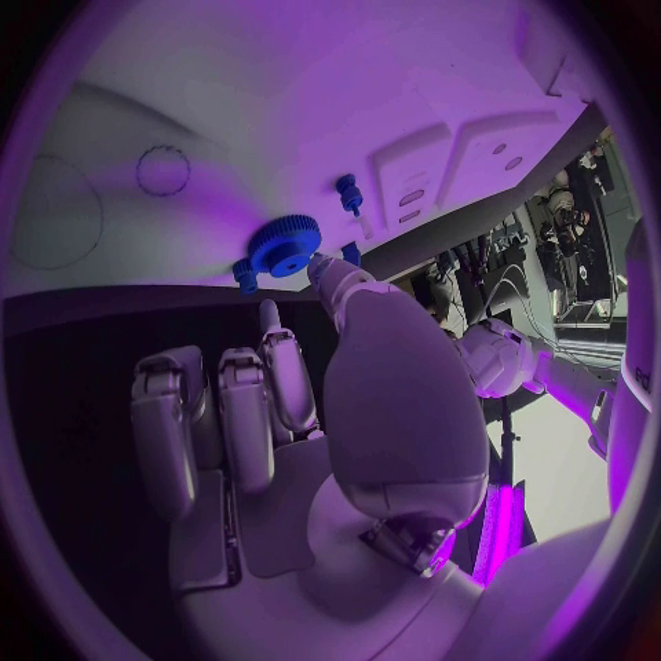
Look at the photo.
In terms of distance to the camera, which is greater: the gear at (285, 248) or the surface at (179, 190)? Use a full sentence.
Between the gear at (285, 248) and the surface at (179, 190), the more distant from the lens is the gear at (285, 248).
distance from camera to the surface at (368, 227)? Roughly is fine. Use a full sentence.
Relative to the camera, the surface at (368, 227) sits at a depth of 6 inches.
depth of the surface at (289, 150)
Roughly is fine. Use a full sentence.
The z-distance from the camera to the surface at (289, 150) is 3 inches.
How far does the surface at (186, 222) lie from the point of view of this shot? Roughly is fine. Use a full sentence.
The surface at (186, 222) appears at a camera distance of 3 inches.
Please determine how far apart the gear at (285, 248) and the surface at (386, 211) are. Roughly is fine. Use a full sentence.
distance from the gear at (285, 248) to the surface at (386, 211) is roughly 4 inches
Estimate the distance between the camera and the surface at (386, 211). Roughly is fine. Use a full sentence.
From the lens, the surface at (386, 211) is about 6 inches away.
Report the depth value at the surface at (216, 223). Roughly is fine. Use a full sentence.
The range from the camera to the surface at (216, 223) is 4 inches.
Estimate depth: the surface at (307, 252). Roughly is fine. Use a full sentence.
Judging by eye, the surface at (307, 252) is 6 inches from the camera.
